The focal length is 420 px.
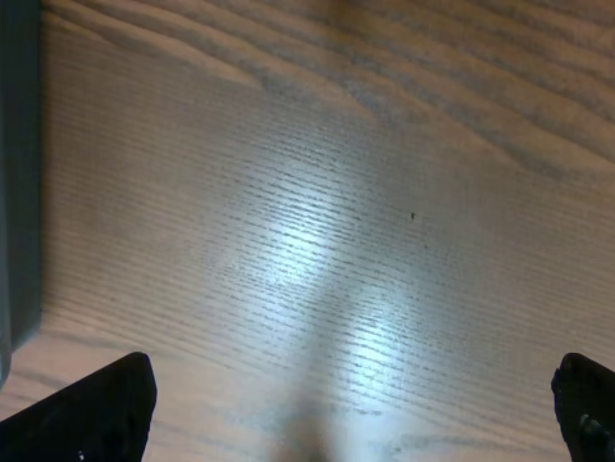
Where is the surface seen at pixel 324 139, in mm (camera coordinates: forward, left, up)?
(212, -9, 47)

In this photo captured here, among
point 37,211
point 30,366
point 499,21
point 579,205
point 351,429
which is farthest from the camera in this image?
point 30,366

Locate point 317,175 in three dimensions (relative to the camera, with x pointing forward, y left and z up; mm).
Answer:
(220, -6, 29)

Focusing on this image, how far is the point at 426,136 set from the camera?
0.666 feet

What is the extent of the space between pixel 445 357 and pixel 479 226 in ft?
0.29

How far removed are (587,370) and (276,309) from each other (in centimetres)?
19.6

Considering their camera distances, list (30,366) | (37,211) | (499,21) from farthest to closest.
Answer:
(30,366), (37,211), (499,21)

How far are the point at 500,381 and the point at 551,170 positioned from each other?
137 mm

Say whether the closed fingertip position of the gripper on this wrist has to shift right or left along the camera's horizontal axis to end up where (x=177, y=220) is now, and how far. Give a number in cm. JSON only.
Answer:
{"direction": "left", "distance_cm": 8.2}

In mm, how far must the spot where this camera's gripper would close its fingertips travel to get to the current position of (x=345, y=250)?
142

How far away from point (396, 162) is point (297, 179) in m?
0.05

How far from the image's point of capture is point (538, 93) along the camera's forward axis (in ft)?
0.61

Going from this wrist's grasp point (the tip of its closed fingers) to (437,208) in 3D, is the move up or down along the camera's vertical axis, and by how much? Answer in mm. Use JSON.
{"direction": "up", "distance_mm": 46}

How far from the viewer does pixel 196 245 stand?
249 mm

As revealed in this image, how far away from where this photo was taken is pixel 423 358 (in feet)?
0.83

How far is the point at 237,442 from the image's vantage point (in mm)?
308

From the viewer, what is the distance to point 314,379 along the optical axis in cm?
27.4

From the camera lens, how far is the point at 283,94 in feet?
0.68

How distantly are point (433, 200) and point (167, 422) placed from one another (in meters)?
0.25

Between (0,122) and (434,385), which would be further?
(434,385)

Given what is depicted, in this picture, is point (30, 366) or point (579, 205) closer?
point (579, 205)

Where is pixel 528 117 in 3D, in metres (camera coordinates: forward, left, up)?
(0.191, -0.107, 0.055)

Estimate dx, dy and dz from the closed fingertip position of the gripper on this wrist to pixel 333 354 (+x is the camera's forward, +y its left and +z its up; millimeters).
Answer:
(168, -8, -44)

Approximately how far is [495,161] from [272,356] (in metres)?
0.18

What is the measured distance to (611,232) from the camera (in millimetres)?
204

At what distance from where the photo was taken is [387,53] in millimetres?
192

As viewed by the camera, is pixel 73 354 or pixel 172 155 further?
pixel 73 354
